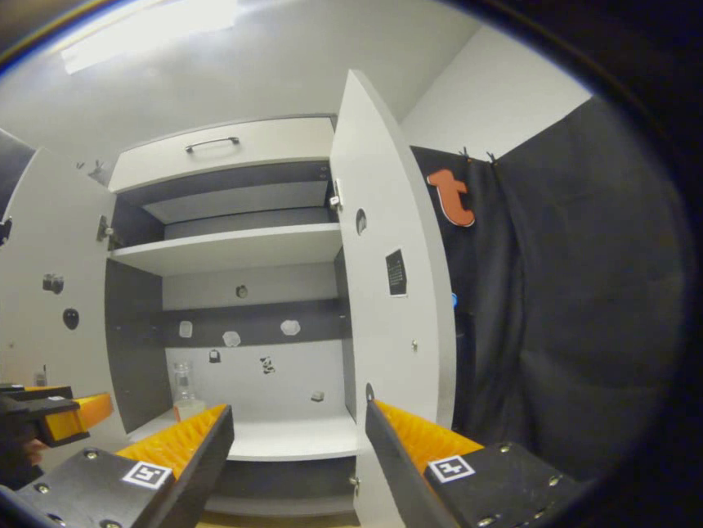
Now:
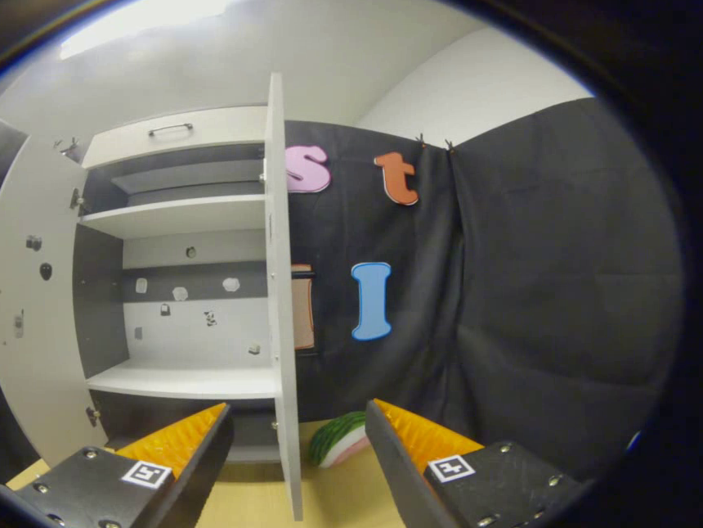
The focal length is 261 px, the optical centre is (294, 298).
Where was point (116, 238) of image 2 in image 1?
[154, 276]
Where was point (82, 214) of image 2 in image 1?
[112, 247]
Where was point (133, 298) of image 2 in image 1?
[177, 343]
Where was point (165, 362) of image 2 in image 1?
hidden
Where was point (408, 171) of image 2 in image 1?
[460, 189]
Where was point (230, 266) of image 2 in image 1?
[289, 307]
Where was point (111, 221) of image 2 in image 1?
[148, 256]
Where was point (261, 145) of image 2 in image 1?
[324, 162]
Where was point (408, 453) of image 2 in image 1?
on the gripper
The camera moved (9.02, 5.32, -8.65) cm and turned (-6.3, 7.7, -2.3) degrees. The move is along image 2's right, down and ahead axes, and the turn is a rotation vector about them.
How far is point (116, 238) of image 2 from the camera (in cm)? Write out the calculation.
Match in image 1: (154, 276)
Lens distortion: too large to triangulate
Estimated depth ≈ 65.1 cm
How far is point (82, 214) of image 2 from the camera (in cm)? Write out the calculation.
Match in image 1: (112, 247)
Lens distortion: too large to triangulate
Estimated depth ≈ 45.0 cm
